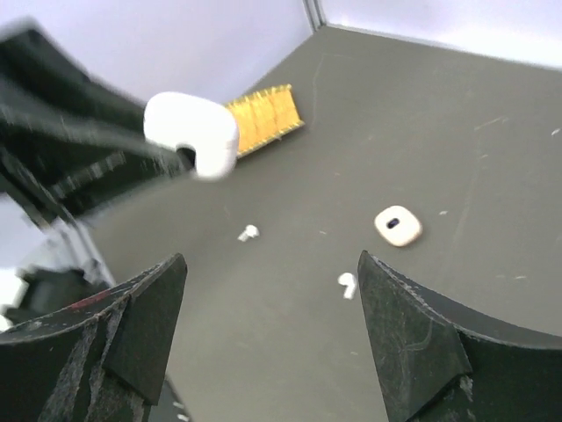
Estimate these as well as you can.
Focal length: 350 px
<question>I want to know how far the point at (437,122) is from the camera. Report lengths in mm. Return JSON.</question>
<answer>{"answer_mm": 531}</answer>
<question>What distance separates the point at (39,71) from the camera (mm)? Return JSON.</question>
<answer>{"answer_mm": 196}</answer>
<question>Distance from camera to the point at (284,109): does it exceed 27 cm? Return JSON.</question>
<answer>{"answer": true}</answer>
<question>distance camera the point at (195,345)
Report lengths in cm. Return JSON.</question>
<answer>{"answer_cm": 46.3}</answer>
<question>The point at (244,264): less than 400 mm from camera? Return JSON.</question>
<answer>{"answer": false}</answer>
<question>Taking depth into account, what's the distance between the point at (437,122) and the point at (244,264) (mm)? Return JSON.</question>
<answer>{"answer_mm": 368}</answer>
